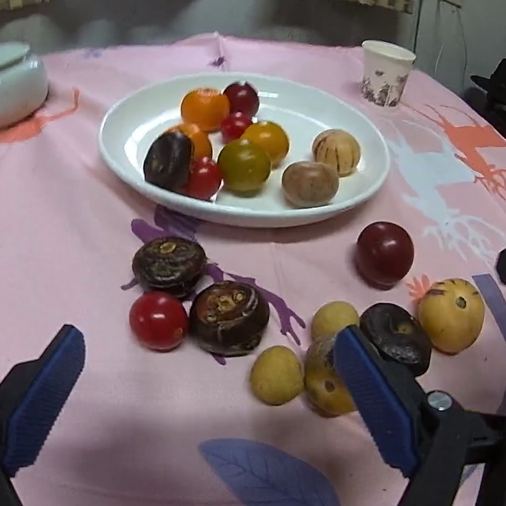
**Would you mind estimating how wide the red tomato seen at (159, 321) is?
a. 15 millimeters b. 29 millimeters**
b.

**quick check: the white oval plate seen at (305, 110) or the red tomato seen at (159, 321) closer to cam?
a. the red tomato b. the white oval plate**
a.

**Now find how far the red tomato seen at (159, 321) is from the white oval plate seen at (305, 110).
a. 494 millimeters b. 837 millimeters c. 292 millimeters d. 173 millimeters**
c.

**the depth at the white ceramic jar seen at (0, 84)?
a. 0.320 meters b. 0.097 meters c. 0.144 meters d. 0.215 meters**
a.

